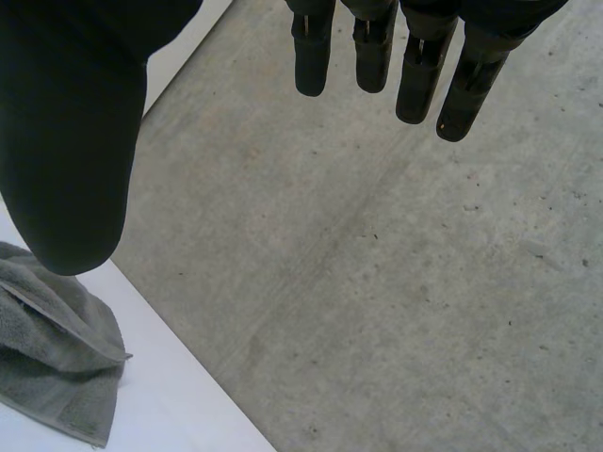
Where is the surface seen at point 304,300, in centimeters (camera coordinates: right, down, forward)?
(1.3, 15.2, 72.3)

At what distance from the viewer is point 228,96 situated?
0.877m

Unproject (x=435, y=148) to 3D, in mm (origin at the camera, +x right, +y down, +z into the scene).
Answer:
(261, -142, 702)

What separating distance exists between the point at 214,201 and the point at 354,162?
0.321m

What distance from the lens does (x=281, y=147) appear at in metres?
0.806

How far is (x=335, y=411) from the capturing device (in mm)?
664

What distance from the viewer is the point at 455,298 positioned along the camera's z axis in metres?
0.641

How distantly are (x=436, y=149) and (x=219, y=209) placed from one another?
1.533 feet

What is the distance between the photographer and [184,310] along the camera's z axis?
2.629 feet

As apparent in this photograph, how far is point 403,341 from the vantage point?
652 millimetres

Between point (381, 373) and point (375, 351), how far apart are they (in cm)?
3.7

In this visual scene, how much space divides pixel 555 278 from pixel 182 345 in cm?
70.6

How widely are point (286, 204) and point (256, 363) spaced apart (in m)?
0.324

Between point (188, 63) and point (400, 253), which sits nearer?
point (400, 253)

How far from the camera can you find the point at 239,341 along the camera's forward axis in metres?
0.748

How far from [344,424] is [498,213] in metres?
0.462

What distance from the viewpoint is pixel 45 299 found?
476mm

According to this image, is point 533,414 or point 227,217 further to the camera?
point 227,217

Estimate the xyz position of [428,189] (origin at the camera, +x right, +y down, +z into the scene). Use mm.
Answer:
(242, -62, 691)

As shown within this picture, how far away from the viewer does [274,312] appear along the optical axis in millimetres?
737
